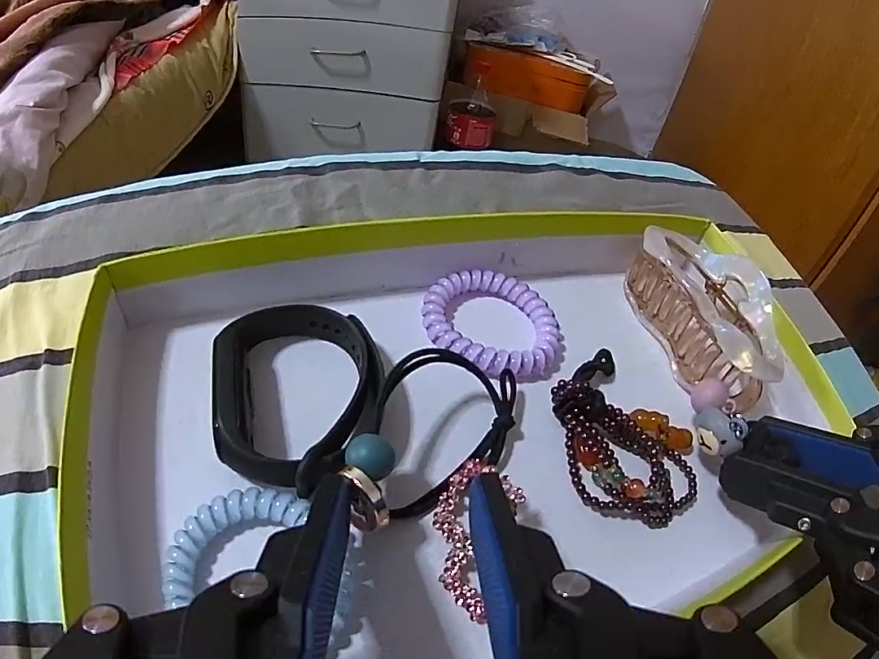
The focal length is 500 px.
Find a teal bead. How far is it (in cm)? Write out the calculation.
Pixel: (370, 456)
Endpoints: (351, 442), (394, 467)
Span in pixels = √((394 − 351)² + (467 − 442)²) = 50 px
Actual span ≈ 1.3 cm
Depth = focal length × actual span / span in pixels = 500 × 1.3 / 50 = 13.0 cm
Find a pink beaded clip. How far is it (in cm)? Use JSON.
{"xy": [456, 549], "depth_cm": 13.5}
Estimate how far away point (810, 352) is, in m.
0.17
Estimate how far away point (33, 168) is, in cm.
38.8
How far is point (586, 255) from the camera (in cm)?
21.1
